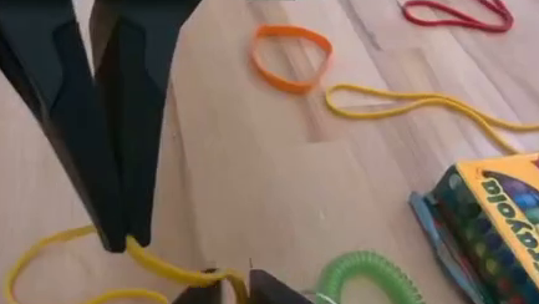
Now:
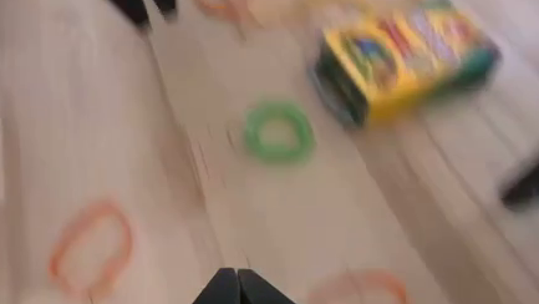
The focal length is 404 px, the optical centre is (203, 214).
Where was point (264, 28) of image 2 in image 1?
[345, 124]
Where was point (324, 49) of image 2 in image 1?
[448, 183]
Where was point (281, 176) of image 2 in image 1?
out of view
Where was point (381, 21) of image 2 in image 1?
out of view
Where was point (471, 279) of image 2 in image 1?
out of view
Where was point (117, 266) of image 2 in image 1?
out of view
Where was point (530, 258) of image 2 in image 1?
out of view
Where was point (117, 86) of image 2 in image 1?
hidden
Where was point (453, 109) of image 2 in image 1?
out of view
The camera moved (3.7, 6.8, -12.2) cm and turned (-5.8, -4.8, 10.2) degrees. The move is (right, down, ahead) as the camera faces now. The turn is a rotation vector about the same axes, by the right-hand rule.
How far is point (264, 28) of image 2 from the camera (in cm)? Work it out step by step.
In image 1: (345, 124)
Lens distortion: small
With the camera's turn undone = (345, 124) rotated by (5.8, 4.8, -10.2) degrees = (366, 48)
Shift in x = 366 - 264 = 102 px
Pixels from centre = 366 - 203 = 163 px
Depth = (focal length × move right - pixels from centre × move ahead) / shift = (404 × 3.7 - 163 × (-12.2)) / 102 = (1494.8 - (-1988.6)) / 102 = 3483.4 / 102 = 34.2 cm
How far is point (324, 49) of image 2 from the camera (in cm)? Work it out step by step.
In image 1: (448, 183)
Lens distortion: small
With the camera's turn undone = (448, 183) rotated by (5.8, 4.8, -10.2) degrees = (488, 89)
Shift in x = 488 - 324 = 164 px
Pixels from centre = 488 - 203 = 285 px
Depth = (focal length × move right - pixels from centre × move ahead) / shift = (404 × 3.7 - 285 × (-12.2)) / 164 = (1494.8 - (-3477)) / 164 = 4971.8 / 164 = 30.3 cm
